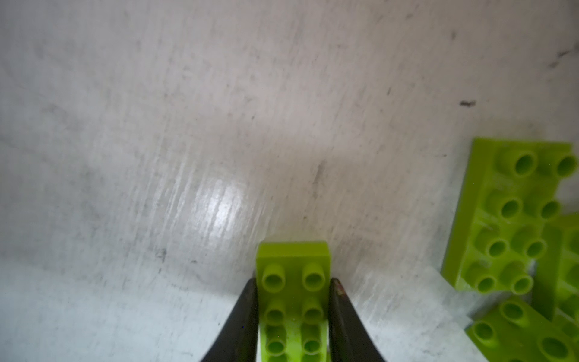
- range to the lime green brick at (293, 260): 3.4 inches
- far object the surface at (313, 30) vs the surface at (470, 337): The surface at (470, 337)
- the lime green brick at (293, 260) → the surface at (470, 337) length: 4.2 inches
- the surface at (431, 98) depth: 3.3 inches
- depth at the surface at (445, 241): 3.9 inches
- the surface at (446, 150) camera range: 3.5 inches
